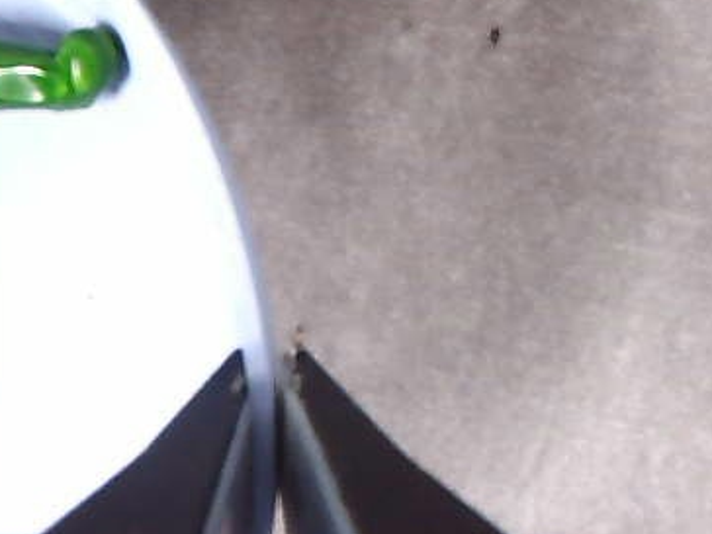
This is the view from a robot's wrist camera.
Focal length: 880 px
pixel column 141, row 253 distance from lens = 15.3 cm.
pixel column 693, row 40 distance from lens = 21.1 cm.
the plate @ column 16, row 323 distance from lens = 16.8 cm.
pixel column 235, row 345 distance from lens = 14.4 cm.
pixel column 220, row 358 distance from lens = 14.7 cm.
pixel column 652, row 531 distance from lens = 21.7 cm.
